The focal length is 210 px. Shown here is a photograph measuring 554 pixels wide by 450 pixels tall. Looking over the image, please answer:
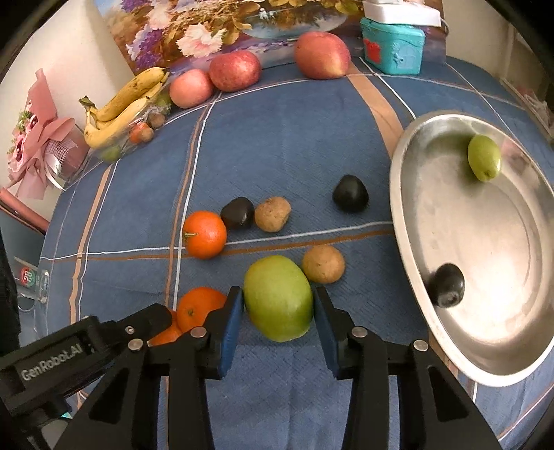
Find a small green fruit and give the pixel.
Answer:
(484, 158)

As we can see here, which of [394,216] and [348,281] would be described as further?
[348,281]

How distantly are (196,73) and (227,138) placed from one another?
0.525 feet

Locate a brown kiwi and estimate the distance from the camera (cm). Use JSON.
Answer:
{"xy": [273, 214], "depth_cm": 14.4}

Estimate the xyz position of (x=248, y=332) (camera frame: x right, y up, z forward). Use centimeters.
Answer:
(-1.9, -6.6, 13.6)

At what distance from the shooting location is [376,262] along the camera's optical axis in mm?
131

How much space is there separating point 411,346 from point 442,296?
5.7 centimetres

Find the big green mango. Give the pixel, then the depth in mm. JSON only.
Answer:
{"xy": [279, 298], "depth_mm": 105}

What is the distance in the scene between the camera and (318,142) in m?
0.18

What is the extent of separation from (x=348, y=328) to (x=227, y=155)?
191 mm

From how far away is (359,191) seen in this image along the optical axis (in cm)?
13.6

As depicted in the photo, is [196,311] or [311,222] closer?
[196,311]

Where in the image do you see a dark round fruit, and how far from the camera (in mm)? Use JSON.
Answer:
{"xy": [447, 286], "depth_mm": 94}

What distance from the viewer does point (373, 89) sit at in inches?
7.37

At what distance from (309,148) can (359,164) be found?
0.05 m

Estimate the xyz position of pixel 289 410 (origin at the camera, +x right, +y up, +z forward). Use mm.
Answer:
(9, -116, 107)

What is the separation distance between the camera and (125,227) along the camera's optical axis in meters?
0.21

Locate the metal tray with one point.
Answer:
(485, 360)

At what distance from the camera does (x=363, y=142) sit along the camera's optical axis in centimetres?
16.3

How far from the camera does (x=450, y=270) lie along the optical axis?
0.318ft

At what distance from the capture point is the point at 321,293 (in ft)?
0.34

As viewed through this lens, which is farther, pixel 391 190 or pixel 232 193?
pixel 232 193
